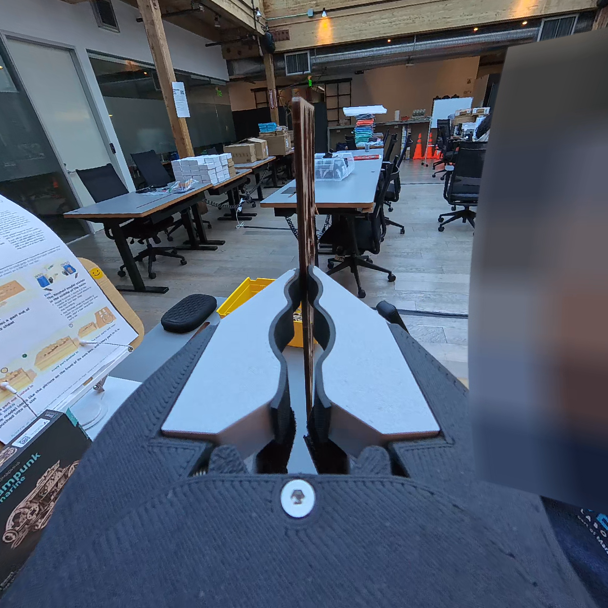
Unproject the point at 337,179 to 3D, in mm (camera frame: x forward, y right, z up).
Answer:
(2486, 299, 1088)

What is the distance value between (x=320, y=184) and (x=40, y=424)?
230.7 centimetres

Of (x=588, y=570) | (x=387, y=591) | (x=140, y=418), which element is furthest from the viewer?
(x=588, y=570)

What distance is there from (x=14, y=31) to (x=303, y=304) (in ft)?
18.768

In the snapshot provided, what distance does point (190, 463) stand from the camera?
60 mm

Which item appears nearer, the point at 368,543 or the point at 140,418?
the point at 368,543

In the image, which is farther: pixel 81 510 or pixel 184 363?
pixel 184 363

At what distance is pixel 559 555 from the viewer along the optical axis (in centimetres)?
4.7

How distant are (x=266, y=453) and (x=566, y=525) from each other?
0.445 meters

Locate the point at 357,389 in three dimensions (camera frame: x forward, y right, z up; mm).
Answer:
(74, 14, -21)

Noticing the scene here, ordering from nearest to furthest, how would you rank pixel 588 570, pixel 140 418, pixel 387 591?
1. pixel 387 591
2. pixel 140 418
3. pixel 588 570

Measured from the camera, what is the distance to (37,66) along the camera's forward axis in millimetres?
3677

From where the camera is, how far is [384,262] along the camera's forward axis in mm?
2951

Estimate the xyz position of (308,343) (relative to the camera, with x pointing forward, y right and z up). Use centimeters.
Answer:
(15.7, 0.3, -2.1)

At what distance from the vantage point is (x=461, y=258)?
291.3 cm

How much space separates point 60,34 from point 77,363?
226.39 inches

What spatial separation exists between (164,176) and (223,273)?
198.4cm

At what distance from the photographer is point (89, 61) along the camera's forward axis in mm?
4263

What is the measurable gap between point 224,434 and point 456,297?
258.6 centimetres

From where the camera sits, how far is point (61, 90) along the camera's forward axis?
398.2 cm

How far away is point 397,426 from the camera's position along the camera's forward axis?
66 millimetres

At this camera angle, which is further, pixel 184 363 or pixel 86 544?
pixel 184 363

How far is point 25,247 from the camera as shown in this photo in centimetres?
53.9
